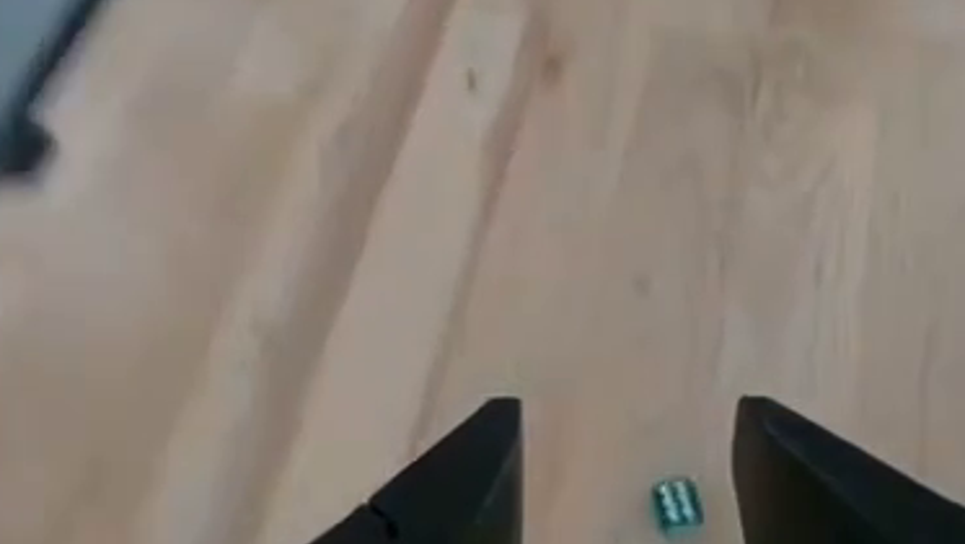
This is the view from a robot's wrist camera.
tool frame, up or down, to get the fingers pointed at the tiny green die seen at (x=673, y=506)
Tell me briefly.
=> Go down.
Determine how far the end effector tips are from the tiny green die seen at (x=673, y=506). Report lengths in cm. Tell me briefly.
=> It's 16.2 cm.
